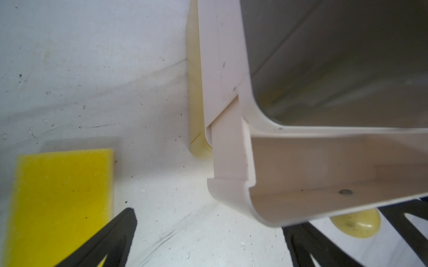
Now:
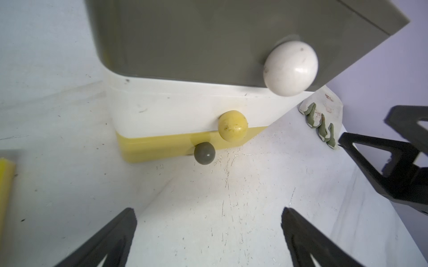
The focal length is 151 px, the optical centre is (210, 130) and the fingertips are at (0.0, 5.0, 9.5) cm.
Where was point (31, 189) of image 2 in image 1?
[128, 175]
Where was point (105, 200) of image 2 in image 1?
[184, 191]
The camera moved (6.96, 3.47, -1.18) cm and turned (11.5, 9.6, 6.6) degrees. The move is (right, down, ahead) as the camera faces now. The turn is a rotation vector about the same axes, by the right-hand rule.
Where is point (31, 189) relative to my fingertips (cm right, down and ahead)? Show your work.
In image 1: (128, 175)
Lens distortion: small
With the camera's turn undone = (128, 175) rotated by (-11.5, -9.6, -6.6) degrees = (90, 232)
Shift in x = 90 - 31 = 59 px
Pixels from centre = 90 - 210 = -120 px
Depth = (focal length * move right - pixels from centre * move ahead) / shift = (151 * 6.96 - (-120) * (-1.18)) / 59 = (1050.96 - 141.6) / 59 = 909.36 / 59 = 15.4 cm
Right of the camera ~ -18.3 cm
Down from the camera ~ 5.7 cm
Offset = (right, down, depth) - fingertips = (-18.3, 5.7, 15.4) - (0.0, 5.0, 9.5) = (-18.3, 0.7, 5.9) cm
If I closed now, would that point be between the fingertips? no
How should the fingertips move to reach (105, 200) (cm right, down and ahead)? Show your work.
In image 1: (184, 191)
Lens distortion: small
With the camera's turn undone = (184, 191) rotated by (-11.5, -9.6, -6.6) degrees = (163, 238)
Shift in x = 163 - 105 = 58 px
Pixels from centre = 163 - 210 = -47 px
Depth = (focal length * move right - pixels from centre * move ahead) / shift = (151 * 6.96 - (-47) * (-1.18)) / 58 = (1050.96 - 55.46) / 58 = 995.5 / 58 = 17.2 cm
Right of the camera ~ -12.1 cm
Down from the camera ~ 7.4 cm
Offset = (right, down, depth) - fingertips = (-12.1, 7.4, 17.2) - (0.0, 5.0, 9.5) = (-12.1, 2.4, 7.7) cm
If I closed now, would that point be between the fingertips? no
